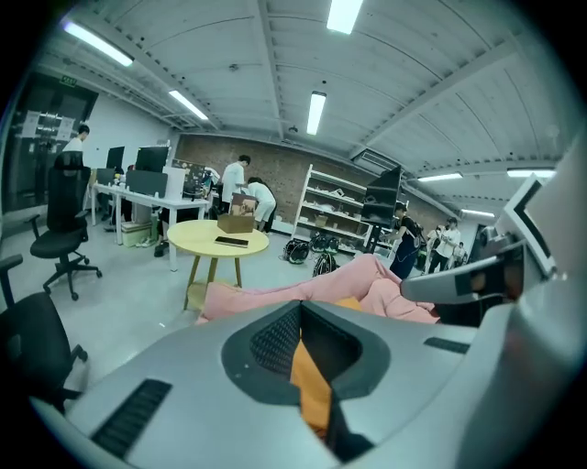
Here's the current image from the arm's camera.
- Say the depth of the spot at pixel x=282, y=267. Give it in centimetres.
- Approximately 206.6 centimetres.
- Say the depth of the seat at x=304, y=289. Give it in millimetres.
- Approximately 521 millimetres.
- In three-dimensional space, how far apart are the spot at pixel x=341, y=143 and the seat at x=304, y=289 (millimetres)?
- Approximately 3854 millimetres.
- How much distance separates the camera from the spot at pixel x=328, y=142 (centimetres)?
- Approximately 330.1 centimetres.
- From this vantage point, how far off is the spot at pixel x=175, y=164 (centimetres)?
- Approximately 102.7 centimetres.
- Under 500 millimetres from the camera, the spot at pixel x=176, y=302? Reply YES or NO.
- NO.
